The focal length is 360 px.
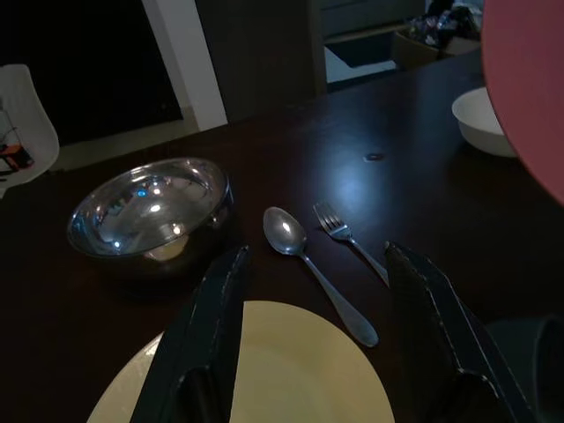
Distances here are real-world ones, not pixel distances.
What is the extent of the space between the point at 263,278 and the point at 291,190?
145 mm

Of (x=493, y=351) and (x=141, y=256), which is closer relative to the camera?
(x=493, y=351)

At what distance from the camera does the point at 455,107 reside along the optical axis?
0.473 meters

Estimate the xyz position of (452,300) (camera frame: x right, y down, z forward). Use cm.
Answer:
(3.5, 1.9, 7.6)

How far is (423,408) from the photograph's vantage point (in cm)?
7.5

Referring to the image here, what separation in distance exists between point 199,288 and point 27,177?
1509mm

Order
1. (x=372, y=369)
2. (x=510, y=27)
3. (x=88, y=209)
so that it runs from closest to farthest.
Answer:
(x=510, y=27)
(x=372, y=369)
(x=88, y=209)

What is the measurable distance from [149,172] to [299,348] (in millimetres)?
270

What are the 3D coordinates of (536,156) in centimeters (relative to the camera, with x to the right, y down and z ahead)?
(11.2, -2.4, 15.9)

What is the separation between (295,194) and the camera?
451 mm

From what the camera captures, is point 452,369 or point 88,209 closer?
point 452,369

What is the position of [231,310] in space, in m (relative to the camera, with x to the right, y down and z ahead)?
(-0.012, 0.023, 0.082)

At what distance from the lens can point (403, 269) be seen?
0.303ft

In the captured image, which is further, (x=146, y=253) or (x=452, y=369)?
(x=146, y=253)

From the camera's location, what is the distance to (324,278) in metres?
0.334

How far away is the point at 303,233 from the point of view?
1.227ft

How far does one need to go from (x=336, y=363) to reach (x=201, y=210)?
216 millimetres

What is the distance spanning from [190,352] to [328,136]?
0.520m

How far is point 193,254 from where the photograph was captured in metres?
0.337

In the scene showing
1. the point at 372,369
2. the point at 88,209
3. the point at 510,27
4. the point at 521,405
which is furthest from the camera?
the point at 88,209

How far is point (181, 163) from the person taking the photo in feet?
1.387

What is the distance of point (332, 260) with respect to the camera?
356 millimetres

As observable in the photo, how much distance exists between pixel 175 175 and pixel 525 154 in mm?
350
